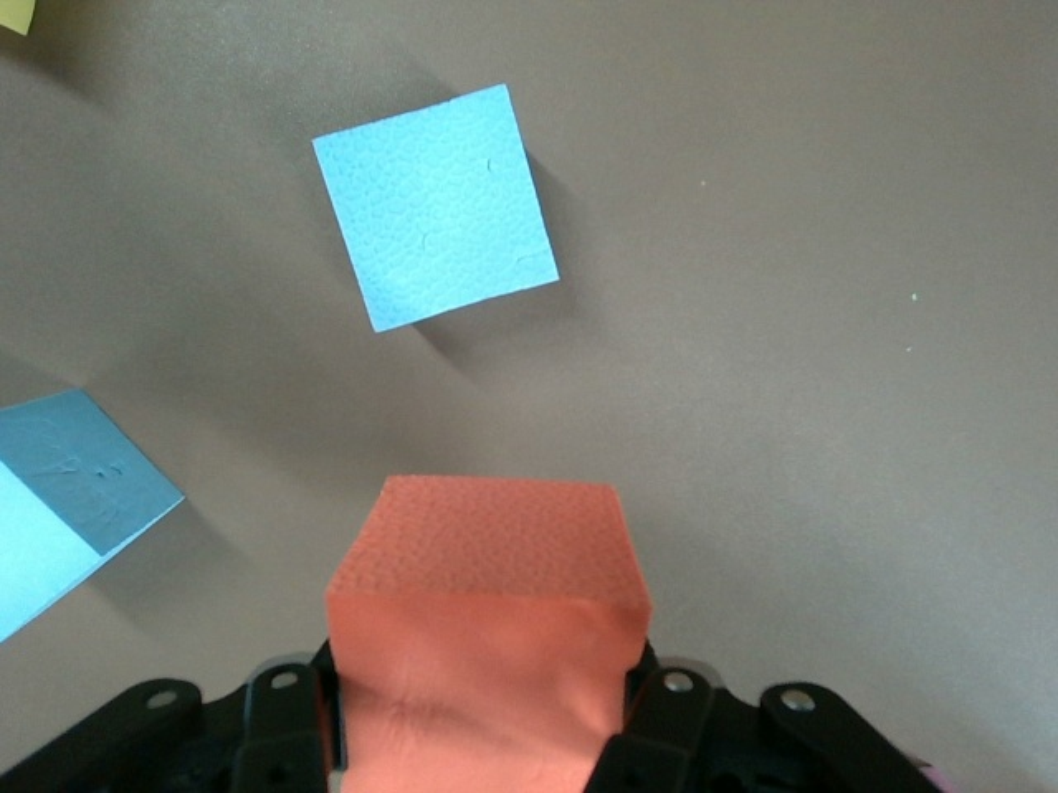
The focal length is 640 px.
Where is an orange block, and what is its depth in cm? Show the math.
Position in the image: (490, 602)
Edges: (329, 634), (645, 634)
Span in the image = 645 − 329 = 316 px
True span ≈ 5.9 cm
Depth = focal length × true span ÷ span in the image = 640 × 5.9 ÷ 316 = 11.9 cm
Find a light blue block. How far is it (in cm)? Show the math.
Position in the image: (432, 190)
Edges: (409, 113), (465, 305)
Span in the image = √((465 − 409)² + (305 − 113)²) = 200 px
True span ≈ 5.8 cm
Depth = focal length × true span ÷ span in the image = 640 × 5.8 ÷ 200 = 18.6 cm
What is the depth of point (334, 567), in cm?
27.8
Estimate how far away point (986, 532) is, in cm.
28.9
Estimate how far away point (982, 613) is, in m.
0.298
